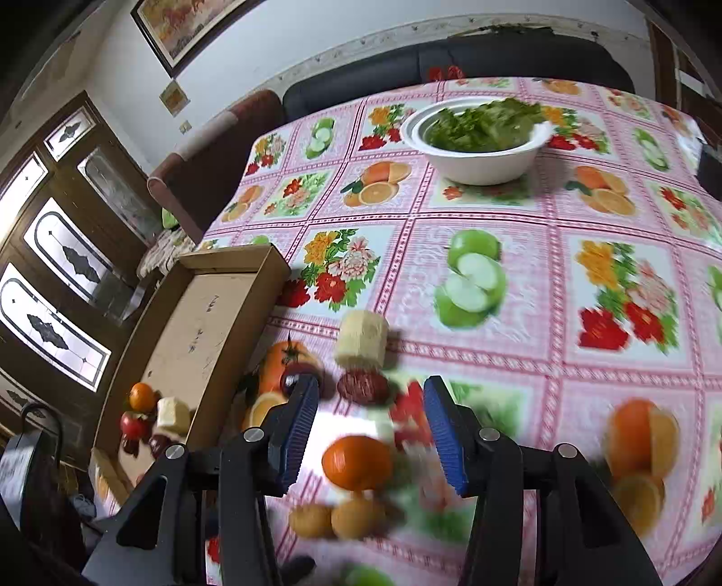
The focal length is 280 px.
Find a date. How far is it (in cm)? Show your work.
Location: (363, 386)
Edges: (337, 388), (391, 388)
Apparent span = 391 - 337 = 54 px
Actual span: about 3.3 cm
Depth = focal length * actual span / apparent span = 280 * 3.3 / 54 = 17.1 cm
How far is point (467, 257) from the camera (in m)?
0.195
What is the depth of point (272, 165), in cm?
41.2
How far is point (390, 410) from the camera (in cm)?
15.8
